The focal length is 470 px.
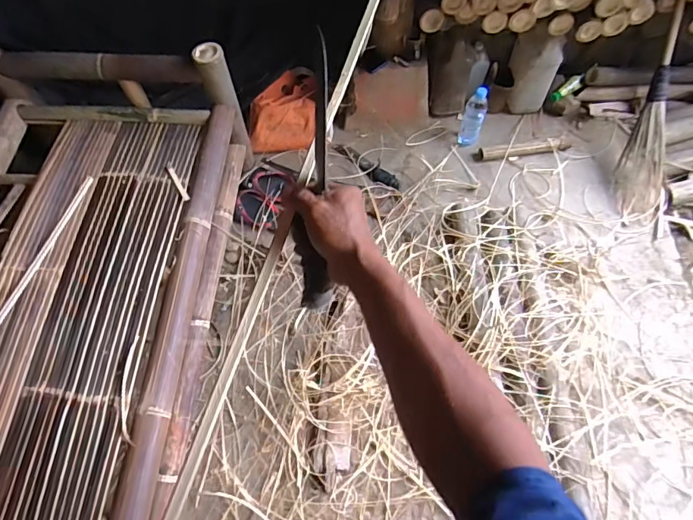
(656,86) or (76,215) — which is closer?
(76,215)

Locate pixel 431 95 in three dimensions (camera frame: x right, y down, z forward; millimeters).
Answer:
(268, -516, 1474)

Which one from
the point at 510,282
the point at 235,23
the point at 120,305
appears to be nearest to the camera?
the point at 120,305

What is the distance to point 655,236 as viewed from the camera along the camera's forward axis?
4.694ft

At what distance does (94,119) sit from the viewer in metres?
1.259

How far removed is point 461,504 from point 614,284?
122.6 centimetres

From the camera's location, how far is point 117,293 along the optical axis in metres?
1.055

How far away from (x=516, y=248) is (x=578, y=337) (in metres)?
0.285

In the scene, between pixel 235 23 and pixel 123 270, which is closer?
pixel 123 270

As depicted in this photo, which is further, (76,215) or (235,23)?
(235,23)

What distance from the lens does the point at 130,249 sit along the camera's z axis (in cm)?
110.4

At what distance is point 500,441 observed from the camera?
329mm

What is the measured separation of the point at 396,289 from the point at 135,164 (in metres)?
1.022

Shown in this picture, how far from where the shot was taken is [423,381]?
37.3cm

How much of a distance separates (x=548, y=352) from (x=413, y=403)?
92.3 cm

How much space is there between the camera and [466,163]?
1.521 metres

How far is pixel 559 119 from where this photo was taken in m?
1.582

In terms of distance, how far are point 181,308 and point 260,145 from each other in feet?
2.173

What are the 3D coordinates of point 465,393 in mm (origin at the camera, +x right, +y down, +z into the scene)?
(89, 100, 351)

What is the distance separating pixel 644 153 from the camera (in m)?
1.408

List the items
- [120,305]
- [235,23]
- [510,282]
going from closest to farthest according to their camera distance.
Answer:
[120,305] < [510,282] < [235,23]

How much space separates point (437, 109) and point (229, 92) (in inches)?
26.35

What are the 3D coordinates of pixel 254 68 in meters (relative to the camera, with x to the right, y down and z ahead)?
(-0.297, -0.617, 1.512)
